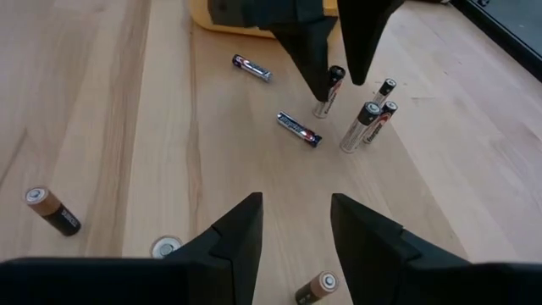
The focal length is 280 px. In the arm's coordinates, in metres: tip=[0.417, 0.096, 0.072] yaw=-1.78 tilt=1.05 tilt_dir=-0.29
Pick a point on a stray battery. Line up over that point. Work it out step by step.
Stray battery: pixel (243, 63)
Where the gripper would land: (273, 262)
Gap right in the picture: about -0.033 m
Gap up in the picture: about 0.187 m
Picture right, in the arm's axes = (cos(yaw), sin(yaw)) = (cos(-1.78), sin(-1.78)) = (-0.208, -0.978)
Picture up, in the arm's axes = (-sin(yaw), cos(yaw)) = (0.978, -0.208)
Move = gap right * picture right + gap up * picture up = -0.033 * (-0.208, -0.978) + 0.187 * (0.978, -0.208) = (0.190, -0.007) m
New position = tip + move = (0.417, 0.096) + (0.190, -0.007) = (0.607, 0.089) m
Length of the move = sqrt(0.190^2 + (-0.007)^2) = 0.190 m
Lined up to begin with (within 0.02 m)? 0.190 >= 0.02, so no
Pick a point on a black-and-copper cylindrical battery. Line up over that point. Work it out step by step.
Black-and-copper cylindrical battery: pixel (323, 285)
Where the gripper would land: (273, 262)
Gap right in the picture: about 0.018 m
Gap up in the picture: about -0.021 m
Picture right, in the arm's axes = (cos(yaw), sin(yaw)) = (cos(-1.78), sin(-1.78)) = (-0.208, -0.978)
Picture up, in the arm's axes = (-sin(yaw), cos(yaw)) = (0.978, -0.208)
Move = gap right * picture right + gap up * picture up = 0.018 * (-0.208, -0.978) + (-0.021) * (0.978, -0.208) = (-0.024, -0.013) m
New position = tip + move = (0.417, 0.096) + (-0.024, -0.013) = (0.393, 0.083) m
Length of the move = sqrt((-0.024)^2 + (-0.013)^2) = 0.027 m
Lined up to begin with (within 0.02 m)? 0.027 >= 0.02, so no
